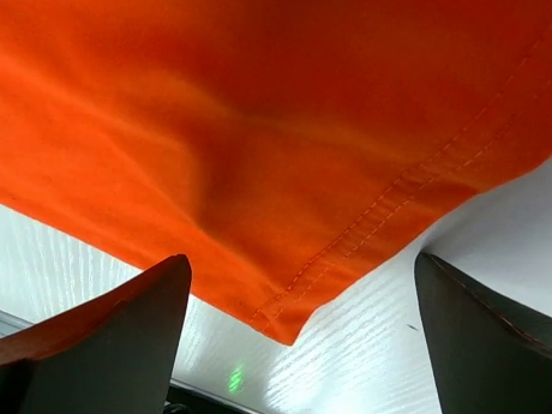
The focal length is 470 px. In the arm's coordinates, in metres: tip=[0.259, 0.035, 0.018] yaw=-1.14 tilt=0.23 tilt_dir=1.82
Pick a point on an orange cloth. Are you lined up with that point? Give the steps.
Orange cloth: pixel (262, 96)
Going straight down, the gripper lands at: (305, 247)
Gap right in the image ≈ -0.010 m
Gap up in the image ≈ 0.056 m
Image right, in the arm's axes = (cos(yaw), sin(yaw)) = (cos(-1.14), sin(-1.14)) = (0.418, -0.909)
Image up, in the arm's axes = (-sin(yaw), cos(yaw)) = (0.909, 0.418)
Move = gap right × image right + gap up × image up = -0.010 × (0.418, -0.909) + 0.056 × (0.909, 0.418) = (0.047, 0.032) m
Goal = tip + move = (0.259, 0.035) + (0.047, 0.032) = (0.306, 0.067) m
Distance to move = √(0.047² + 0.032²) = 0.057 m
Lined up (within 0.02 m)? 0.057 ≥ 0.02, so no
